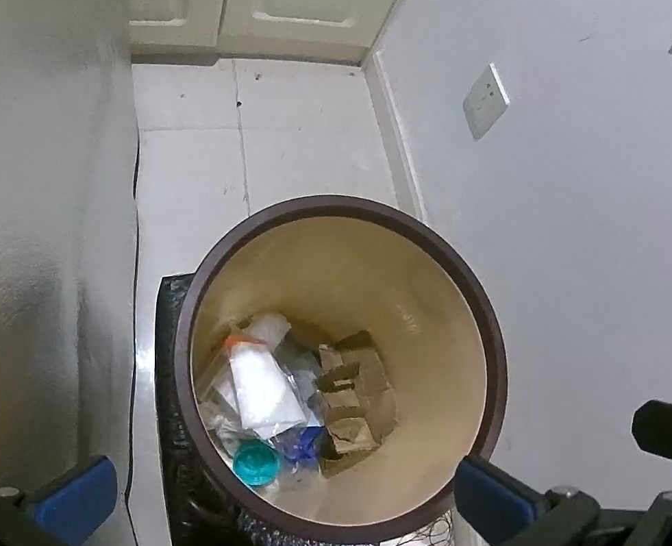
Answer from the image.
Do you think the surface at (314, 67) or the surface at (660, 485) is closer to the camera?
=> the surface at (660, 485)
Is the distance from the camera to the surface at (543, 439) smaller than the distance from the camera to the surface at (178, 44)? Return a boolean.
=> true
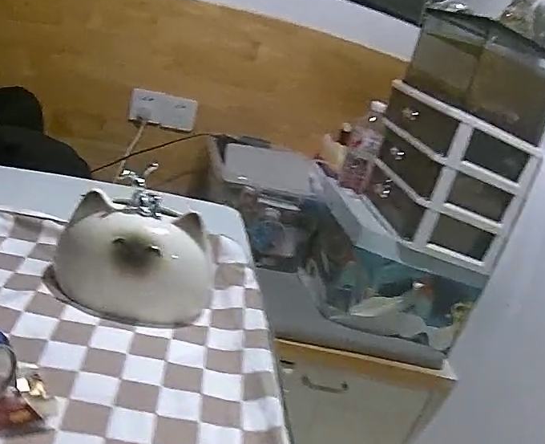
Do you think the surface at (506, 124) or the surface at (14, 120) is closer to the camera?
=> the surface at (506, 124)
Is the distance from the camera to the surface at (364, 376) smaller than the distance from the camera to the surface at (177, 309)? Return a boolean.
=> false
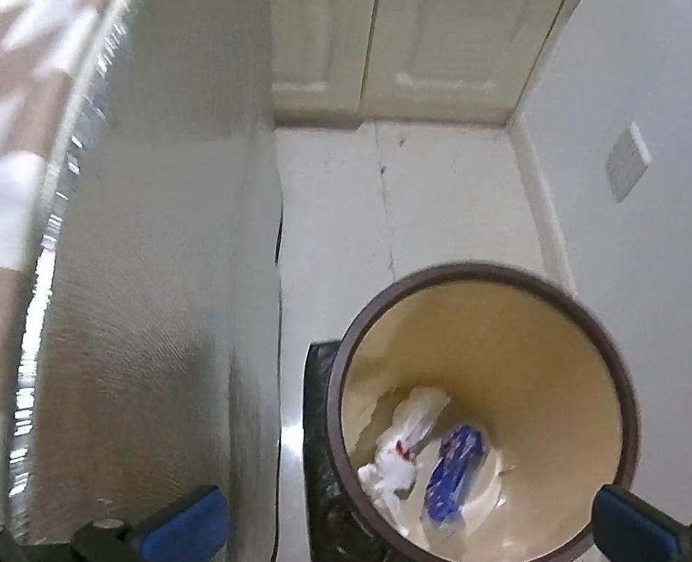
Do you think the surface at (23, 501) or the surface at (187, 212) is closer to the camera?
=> the surface at (23, 501)
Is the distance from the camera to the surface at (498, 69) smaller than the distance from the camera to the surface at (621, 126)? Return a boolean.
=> false
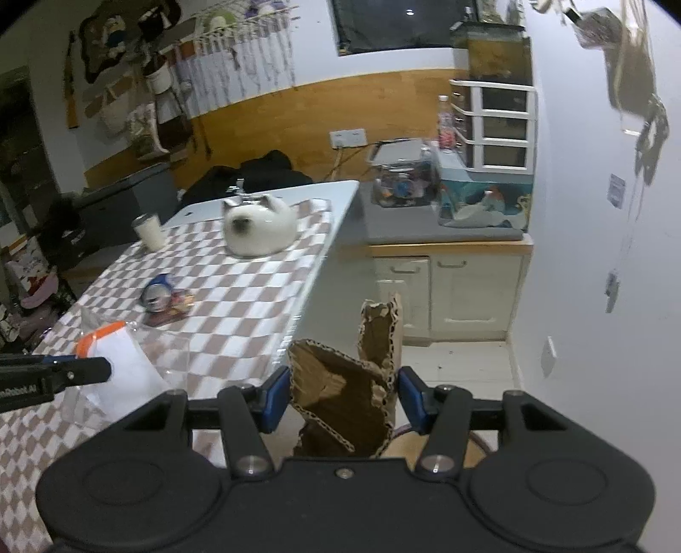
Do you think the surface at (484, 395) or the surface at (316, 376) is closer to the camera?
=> the surface at (316, 376)
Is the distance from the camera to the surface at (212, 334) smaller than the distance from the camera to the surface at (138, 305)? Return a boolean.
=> true
